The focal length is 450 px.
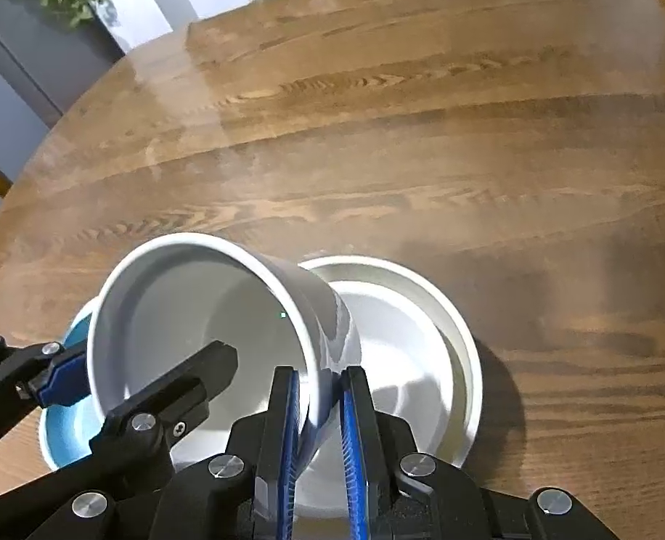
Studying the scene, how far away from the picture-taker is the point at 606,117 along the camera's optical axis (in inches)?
11.15

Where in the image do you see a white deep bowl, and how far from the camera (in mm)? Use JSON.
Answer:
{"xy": [190, 320], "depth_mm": 144}

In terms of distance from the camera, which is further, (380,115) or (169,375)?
(380,115)

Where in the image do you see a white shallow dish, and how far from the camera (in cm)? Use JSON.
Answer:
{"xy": [414, 347], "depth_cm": 19.7}

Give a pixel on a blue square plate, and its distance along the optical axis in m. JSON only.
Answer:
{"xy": [66, 420], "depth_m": 0.276}

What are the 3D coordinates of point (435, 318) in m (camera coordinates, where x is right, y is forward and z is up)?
(0.047, 0.197, -0.022)

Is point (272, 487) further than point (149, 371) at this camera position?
No

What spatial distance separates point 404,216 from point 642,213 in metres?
0.164

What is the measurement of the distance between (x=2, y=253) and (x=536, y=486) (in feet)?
1.920

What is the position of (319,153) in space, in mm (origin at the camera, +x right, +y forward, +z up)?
(-10, 349, 93)

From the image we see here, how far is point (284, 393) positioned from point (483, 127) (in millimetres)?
281

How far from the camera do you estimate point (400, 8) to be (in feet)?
1.419

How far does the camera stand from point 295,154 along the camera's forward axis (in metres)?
0.357

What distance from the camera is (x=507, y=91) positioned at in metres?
0.324

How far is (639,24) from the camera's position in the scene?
1.063 ft

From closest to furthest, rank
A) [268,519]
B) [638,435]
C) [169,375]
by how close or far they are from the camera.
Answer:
[268,519], [169,375], [638,435]

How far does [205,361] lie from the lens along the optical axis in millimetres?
130

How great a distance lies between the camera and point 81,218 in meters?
0.415

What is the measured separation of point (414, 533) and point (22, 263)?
0.509 meters

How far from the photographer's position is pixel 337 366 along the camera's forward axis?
11.4 centimetres
